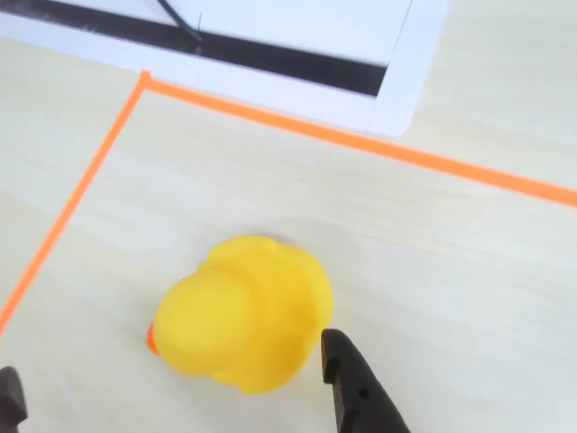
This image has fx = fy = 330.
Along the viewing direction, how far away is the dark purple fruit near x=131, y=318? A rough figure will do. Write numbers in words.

not in this picture

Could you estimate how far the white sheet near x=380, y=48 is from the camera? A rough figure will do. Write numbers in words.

twenty-two centimetres

